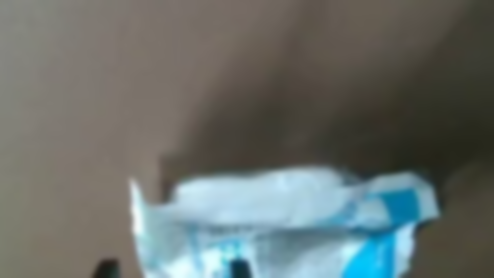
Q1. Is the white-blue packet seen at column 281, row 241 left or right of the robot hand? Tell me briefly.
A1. It's right for the white-blue packet seen at column 281, row 241.

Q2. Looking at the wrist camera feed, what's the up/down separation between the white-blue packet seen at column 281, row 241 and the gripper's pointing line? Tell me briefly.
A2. Looks like 13 mm up.

